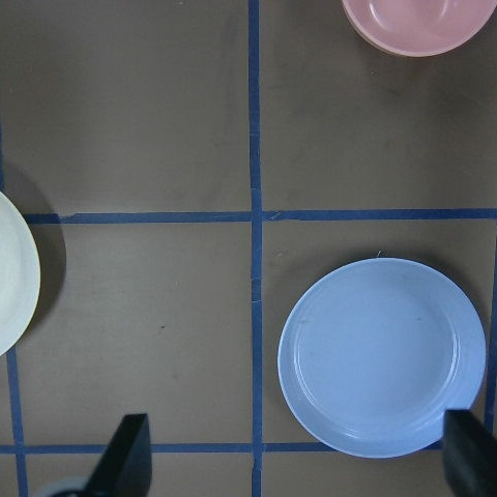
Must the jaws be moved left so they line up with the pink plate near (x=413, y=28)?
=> No.
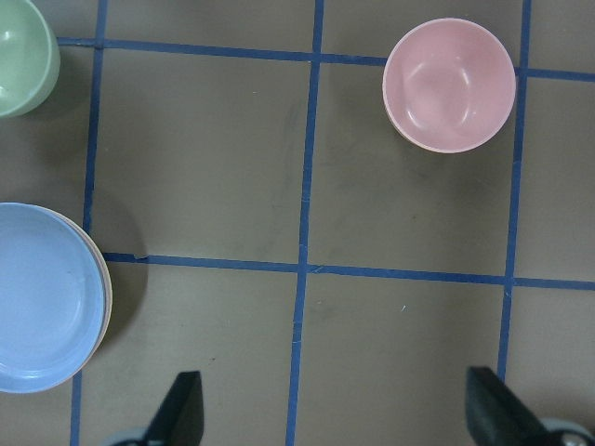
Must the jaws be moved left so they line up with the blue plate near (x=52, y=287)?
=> Yes.
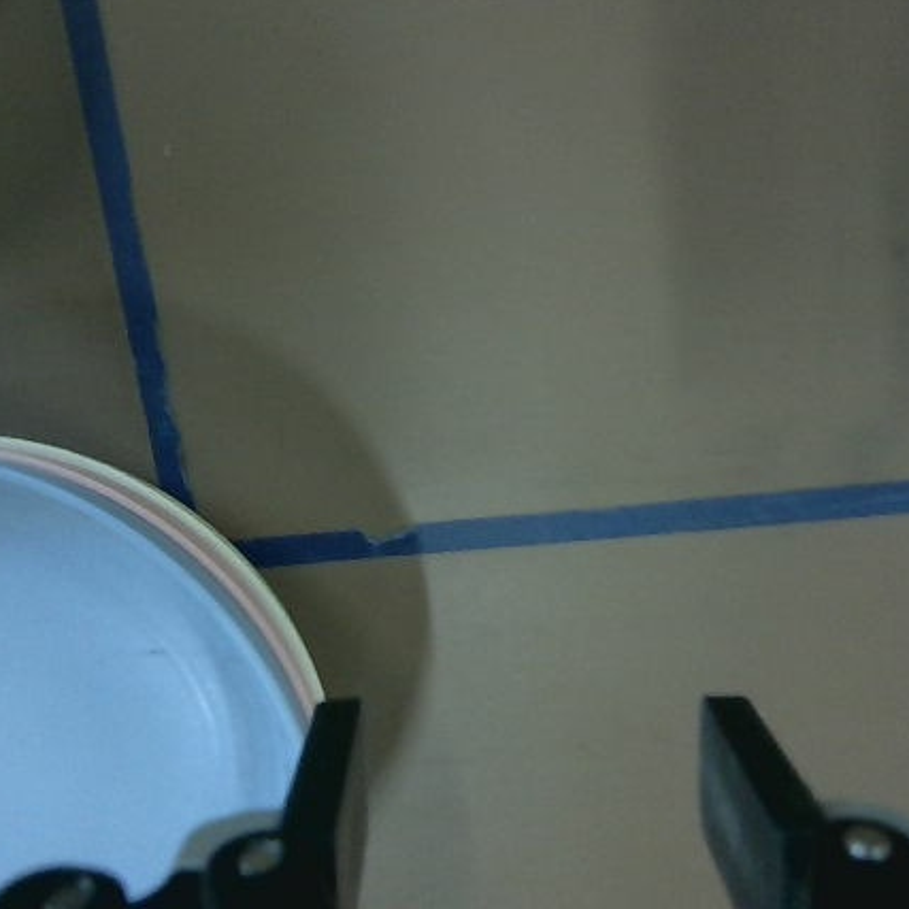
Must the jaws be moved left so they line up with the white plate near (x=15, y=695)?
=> Yes.
